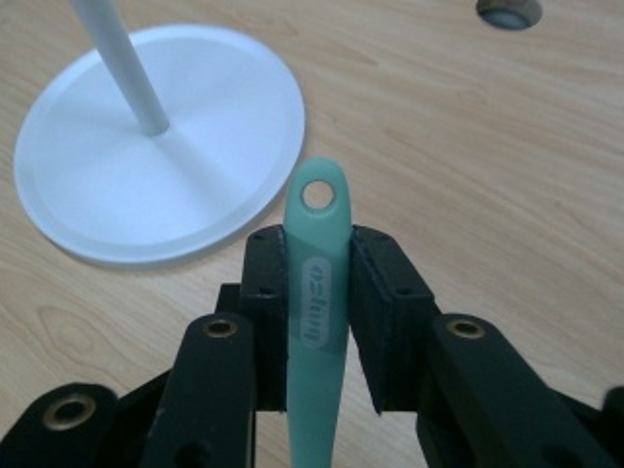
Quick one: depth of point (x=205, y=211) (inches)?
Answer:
The depth of point (x=205, y=211) is 10.4 in.
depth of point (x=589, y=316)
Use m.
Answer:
The range from the camera to point (x=589, y=316) is 0.242 m.
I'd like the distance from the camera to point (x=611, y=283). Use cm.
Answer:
In this image, the depth of point (x=611, y=283) is roughly 25.0 cm.
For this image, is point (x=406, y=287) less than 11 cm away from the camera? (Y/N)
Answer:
Y
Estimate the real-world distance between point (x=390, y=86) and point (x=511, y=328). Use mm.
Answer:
Between point (x=390, y=86) and point (x=511, y=328), the distance is 186 mm.
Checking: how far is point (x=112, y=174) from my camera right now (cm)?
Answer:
Point (x=112, y=174) lies at roughly 27.7 cm from the camera.
